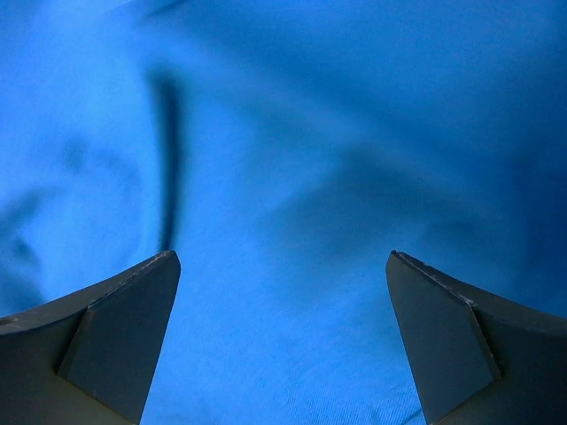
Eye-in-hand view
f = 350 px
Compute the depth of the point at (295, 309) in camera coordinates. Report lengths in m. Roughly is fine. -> roughly 0.21m
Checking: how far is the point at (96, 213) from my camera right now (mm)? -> roughly 258mm
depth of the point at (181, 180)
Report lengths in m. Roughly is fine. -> roughly 0.22m
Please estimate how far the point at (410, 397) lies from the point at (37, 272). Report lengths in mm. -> roughly 298mm
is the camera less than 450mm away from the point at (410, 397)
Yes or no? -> yes
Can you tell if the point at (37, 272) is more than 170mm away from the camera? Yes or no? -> yes
